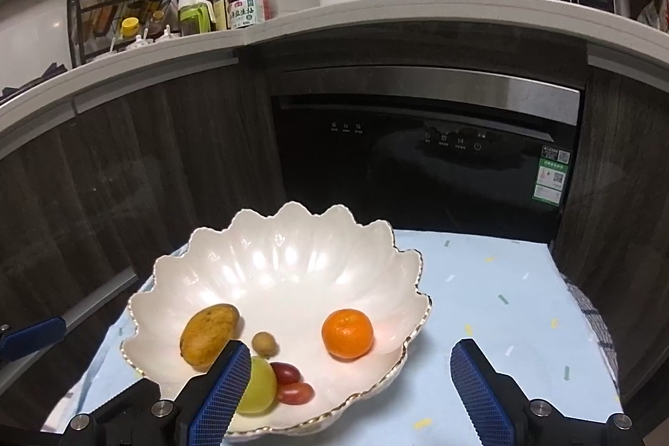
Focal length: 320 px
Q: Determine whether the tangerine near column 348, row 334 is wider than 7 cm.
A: No.
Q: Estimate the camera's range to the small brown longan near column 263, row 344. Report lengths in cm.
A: 26.9 cm.
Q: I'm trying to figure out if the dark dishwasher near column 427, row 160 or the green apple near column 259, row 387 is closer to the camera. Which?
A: The green apple.
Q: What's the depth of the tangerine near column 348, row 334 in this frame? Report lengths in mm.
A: 254 mm.
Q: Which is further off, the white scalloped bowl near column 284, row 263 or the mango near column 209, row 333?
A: The white scalloped bowl.
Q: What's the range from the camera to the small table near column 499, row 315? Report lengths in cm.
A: 29.9 cm.
